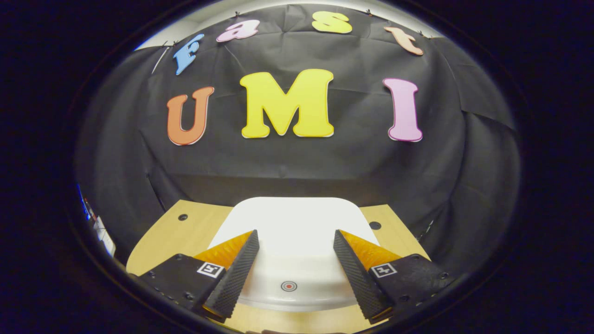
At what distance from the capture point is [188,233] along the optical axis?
42.7 cm

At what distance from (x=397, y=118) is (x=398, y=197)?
424mm

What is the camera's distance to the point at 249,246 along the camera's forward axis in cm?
11.7

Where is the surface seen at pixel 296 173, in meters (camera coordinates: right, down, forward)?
(-0.004, 0.006, 0.578)

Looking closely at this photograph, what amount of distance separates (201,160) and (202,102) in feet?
0.988

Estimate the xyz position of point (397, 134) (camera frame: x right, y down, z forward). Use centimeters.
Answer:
(38.7, -16.6, 46.3)

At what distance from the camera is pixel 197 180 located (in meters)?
0.606

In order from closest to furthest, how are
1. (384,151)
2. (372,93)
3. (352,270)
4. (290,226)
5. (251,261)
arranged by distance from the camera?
(352,270), (251,261), (290,226), (372,93), (384,151)

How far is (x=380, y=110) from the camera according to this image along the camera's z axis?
0.447 m

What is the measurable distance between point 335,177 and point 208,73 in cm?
77.6

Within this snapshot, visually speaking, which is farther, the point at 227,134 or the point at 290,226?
the point at 227,134

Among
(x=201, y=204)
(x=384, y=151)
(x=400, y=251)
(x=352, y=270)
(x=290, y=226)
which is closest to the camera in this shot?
(x=352, y=270)

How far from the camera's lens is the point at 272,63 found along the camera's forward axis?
416 mm

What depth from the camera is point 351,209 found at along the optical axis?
0.226 meters

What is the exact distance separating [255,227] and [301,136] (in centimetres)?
40.9

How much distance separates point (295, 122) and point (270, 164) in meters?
0.209

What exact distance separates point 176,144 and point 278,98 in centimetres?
55.6

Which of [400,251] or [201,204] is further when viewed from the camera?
[201,204]

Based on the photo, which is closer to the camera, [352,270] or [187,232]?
[352,270]

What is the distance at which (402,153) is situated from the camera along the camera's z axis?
0.498 meters

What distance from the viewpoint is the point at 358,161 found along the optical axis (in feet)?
1.758

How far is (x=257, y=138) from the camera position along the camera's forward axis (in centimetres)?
53.5

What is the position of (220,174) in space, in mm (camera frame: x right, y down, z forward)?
(-342, 14, 589)
